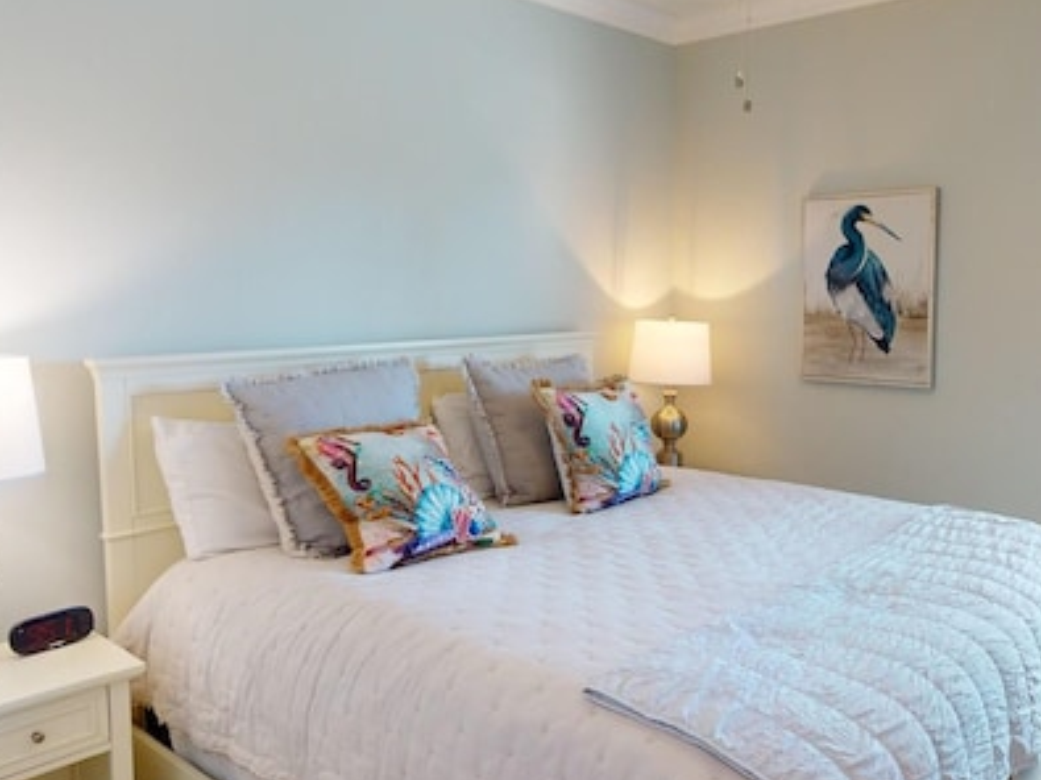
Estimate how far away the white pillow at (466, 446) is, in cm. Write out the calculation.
Edges: (458, 391), (486, 499)
True size ≈ 37.7 cm
Apparent size = √((486 − 458)² + (499 − 391)²) = 112 px
Focal length ≈ 920 px
Depth = focal length × true size ÷ apparent size = 920 × 37.7 ÷ 112 = 309.7 cm
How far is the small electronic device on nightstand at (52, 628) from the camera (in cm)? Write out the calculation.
Edges: (8, 644), (95, 620)
True size ≈ 21.9 cm
Apparent size = √((95 − 8)² + (644 − 620)²) = 90 px
Depth = focal length × true size ÷ apparent size = 920 × 21.9 ÷ 90 = 223.9 cm
